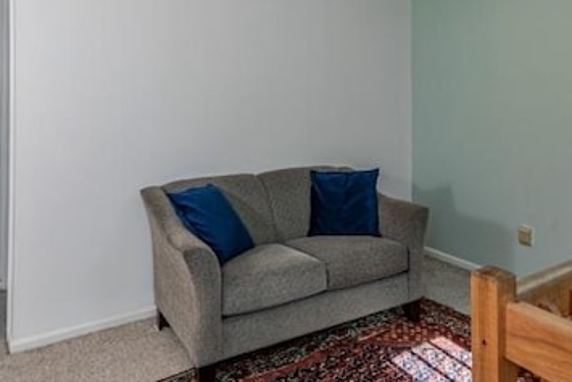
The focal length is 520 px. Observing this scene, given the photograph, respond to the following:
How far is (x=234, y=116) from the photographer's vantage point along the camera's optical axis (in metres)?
3.44

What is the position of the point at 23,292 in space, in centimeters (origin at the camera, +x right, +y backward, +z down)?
(-136, -292, 53)

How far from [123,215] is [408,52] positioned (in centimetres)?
253

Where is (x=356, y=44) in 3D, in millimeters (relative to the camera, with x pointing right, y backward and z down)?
(547, -3888, -1119)

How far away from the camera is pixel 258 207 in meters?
3.17

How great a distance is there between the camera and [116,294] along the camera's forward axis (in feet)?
10.4

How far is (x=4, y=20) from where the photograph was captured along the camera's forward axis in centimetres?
371

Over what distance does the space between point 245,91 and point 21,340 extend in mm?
1900

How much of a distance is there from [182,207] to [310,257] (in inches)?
27.7

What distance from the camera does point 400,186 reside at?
167 inches

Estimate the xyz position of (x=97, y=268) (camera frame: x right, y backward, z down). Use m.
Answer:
(-1.06, -3.11, 0.44)

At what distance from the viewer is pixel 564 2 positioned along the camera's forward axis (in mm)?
2949

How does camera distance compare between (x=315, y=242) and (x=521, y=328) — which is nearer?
(x=521, y=328)

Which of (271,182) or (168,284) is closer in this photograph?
(168,284)

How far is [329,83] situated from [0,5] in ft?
7.46

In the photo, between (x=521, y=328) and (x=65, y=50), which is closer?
(x=521, y=328)

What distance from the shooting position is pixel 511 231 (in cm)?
344

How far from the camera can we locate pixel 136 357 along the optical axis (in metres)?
2.78

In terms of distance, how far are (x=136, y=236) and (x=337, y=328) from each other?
1.31 metres

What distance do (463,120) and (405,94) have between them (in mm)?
612

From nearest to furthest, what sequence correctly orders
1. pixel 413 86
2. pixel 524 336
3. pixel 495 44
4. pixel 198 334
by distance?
pixel 524 336 → pixel 198 334 → pixel 495 44 → pixel 413 86

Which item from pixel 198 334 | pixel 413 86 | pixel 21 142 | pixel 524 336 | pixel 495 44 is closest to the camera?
pixel 524 336

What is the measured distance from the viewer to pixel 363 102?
13.0 feet
